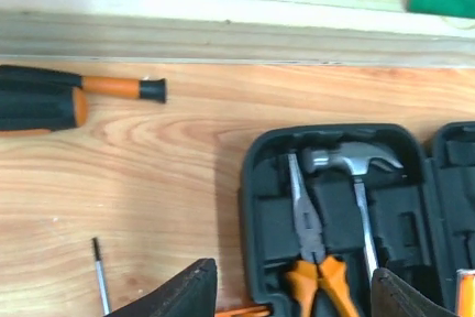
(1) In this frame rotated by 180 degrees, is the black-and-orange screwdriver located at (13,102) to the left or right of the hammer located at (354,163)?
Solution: right
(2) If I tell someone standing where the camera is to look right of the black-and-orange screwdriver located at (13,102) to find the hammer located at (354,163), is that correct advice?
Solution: yes
